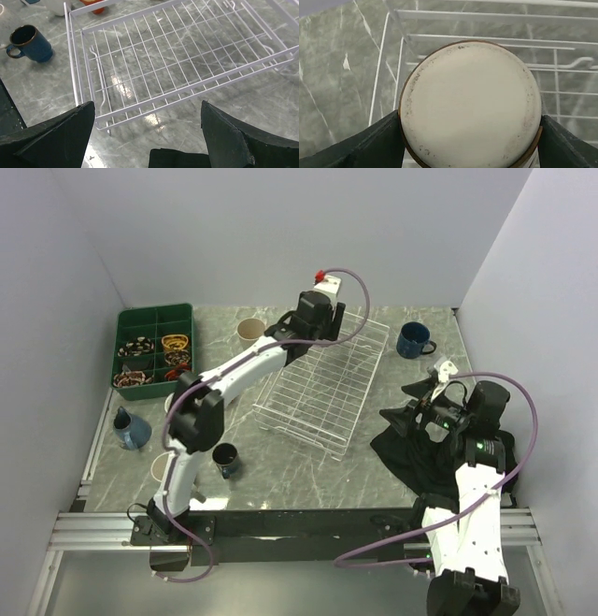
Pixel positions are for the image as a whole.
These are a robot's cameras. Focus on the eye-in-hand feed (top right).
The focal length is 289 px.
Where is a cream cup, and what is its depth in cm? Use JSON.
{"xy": [469, 109], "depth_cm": 13.1}
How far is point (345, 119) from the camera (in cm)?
34.6
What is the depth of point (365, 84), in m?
0.359
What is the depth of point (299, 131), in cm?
34.1
